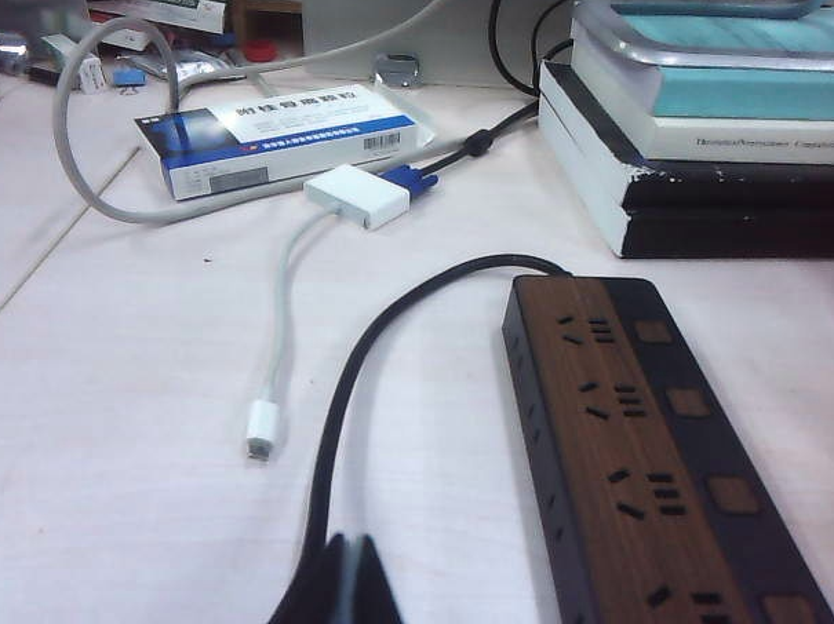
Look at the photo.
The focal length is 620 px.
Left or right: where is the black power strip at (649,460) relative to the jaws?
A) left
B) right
B

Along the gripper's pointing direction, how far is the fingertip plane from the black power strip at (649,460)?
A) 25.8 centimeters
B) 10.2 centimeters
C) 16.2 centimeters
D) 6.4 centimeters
B

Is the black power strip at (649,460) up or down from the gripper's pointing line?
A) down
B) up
A

